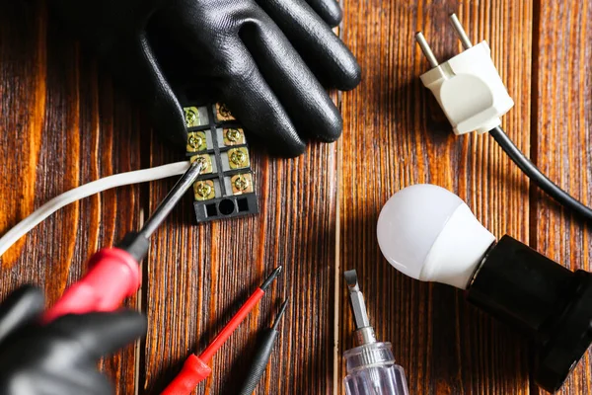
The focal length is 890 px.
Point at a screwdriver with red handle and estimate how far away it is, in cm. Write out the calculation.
Location: (119, 263)
Endpoints: (50, 320), (202, 162)
Size in pixels = sqrt((202 - 50)^2 + (320 - 162)^2) = 219 px
Physical size: about 8.4 cm
Distance = focal length * physical size / size in pixels = 890 * 8.4 / 219 = 34.1 cm
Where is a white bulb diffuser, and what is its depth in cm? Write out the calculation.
Location: (432, 235)
Endpoints: (383, 207), (480, 262)
Size in pixels = sqrt((480 - 383)^2 + (262 - 207)^2) = 112 px
Physical size: about 4.9 cm
Distance = focal length * physical size / size in pixels = 890 * 4.9 / 112 = 38.9 cm
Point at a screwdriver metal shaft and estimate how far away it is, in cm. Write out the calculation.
Location: (171, 199)
Endpoints: (142, 236), (201, 161)
Size in pixels = sqrt((201 - 142)^2 + (236 - 161)^2) = 95 px
Physical size: about 4.2 cm
Distance = focal length * physical size / size in pixels = 890 * 4.2 / 95 = 39.3 cm
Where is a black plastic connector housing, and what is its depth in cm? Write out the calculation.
Location: (220, 164)
Endpoints: (207, 105), (231, 217)
Size in pixels = sqrt((231 - 207)^2 + (217 - 105)^2) = 115 px
Physical size: about 5.5 cm
Distance = focal length * physical size / size in pixels = 890 * 5.5 / 115 = 42.6 cm
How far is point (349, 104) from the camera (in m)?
0.446
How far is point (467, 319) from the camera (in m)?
0.432
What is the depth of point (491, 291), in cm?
39.9
